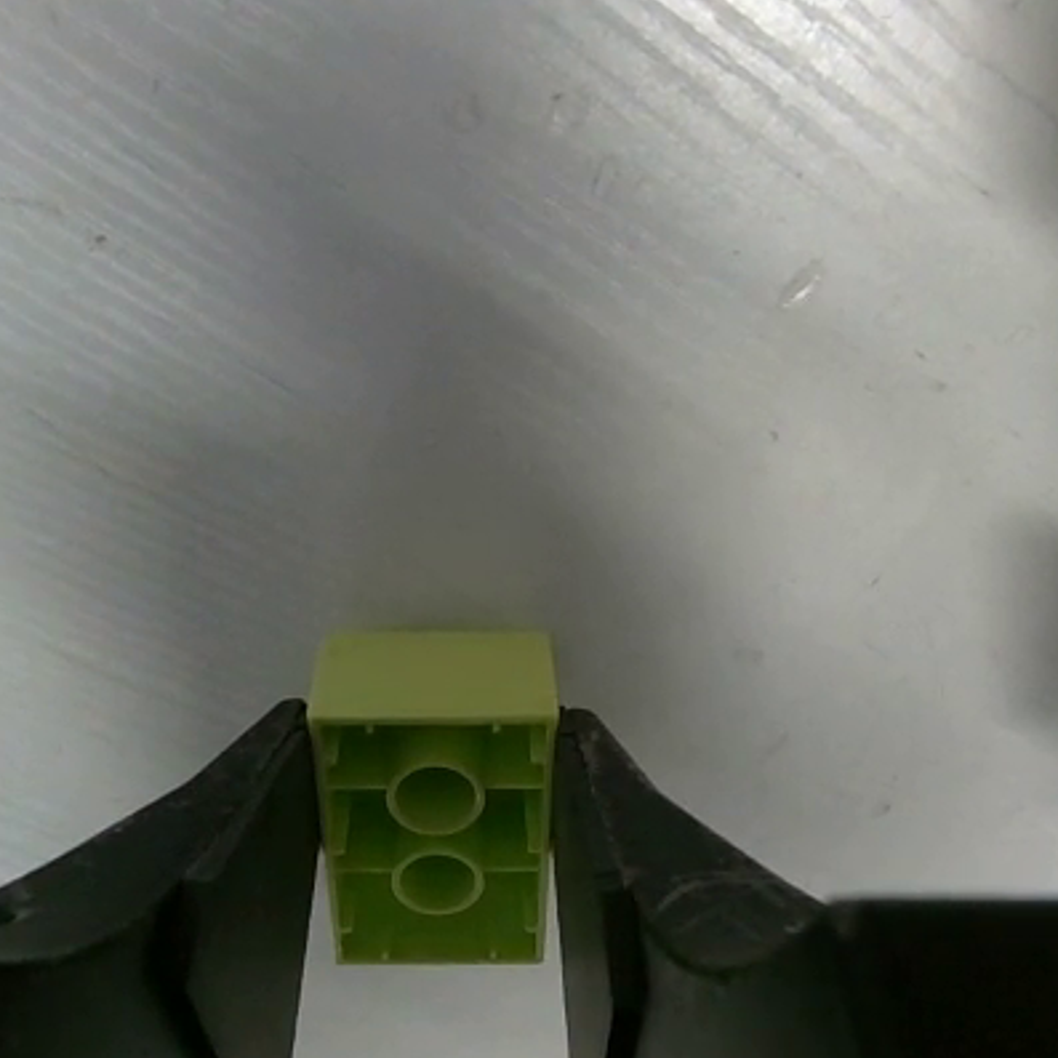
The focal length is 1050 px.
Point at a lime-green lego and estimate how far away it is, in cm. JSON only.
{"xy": [433, 723], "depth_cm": 13.3}
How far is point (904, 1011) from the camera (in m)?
0.034
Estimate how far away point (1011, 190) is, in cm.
12.1
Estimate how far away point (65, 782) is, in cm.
16.7
